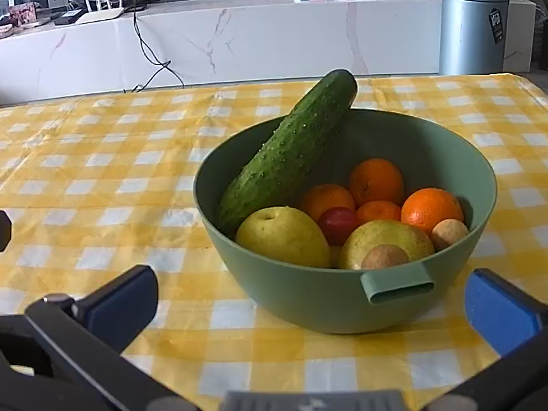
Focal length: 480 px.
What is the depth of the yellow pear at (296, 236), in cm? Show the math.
Physical size: about 5.4 cm
Opposite edges: (240, 226), (327, 242)
Size in the image = sqrt((327 - 240)^2 + (242 - 226)^2) = 88 px
Distance = focal length * physical size / size in the image = 480 * 5.4 / 88 = 29.5 cm
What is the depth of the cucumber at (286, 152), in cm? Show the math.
Physical size: about 3.7 cm
Opposite edges: (269, 138), (310, 172)
Size in the image = sqrt((310 - 269)^2 + (172 - 138)^2) = 53 px
Distance = focal length * physical size / size in the image = 480 * 3.7 / 53 = 33.5 cm
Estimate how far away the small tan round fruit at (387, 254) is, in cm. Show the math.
Physical size: about 2.3 cm
Opposite edges: (362, 259), (406, 252)
Size in the image = sqrt((406 - 362)^2 + (259 - 252)^2) = 45 px
Distance = focal length * physical size / size in the image = 480 * 2.3 / 45 = 24.5 cm
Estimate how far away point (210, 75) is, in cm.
186.7
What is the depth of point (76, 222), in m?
0.40
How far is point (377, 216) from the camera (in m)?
0.34
